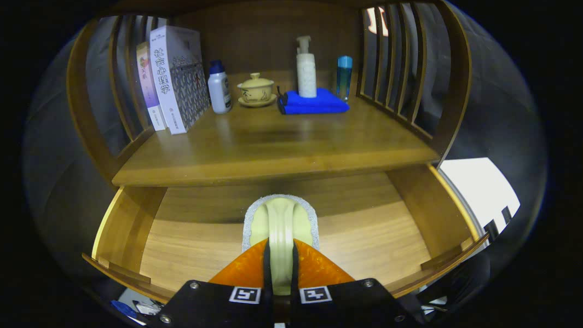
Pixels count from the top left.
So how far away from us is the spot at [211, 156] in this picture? 8.9 inches
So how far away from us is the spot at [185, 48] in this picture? 8.9 inches
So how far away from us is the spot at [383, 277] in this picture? 7.2 inches
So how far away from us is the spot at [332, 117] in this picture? 12.9 inches
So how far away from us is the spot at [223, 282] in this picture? 2.8 inches
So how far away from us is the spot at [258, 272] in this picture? 3.4 inches
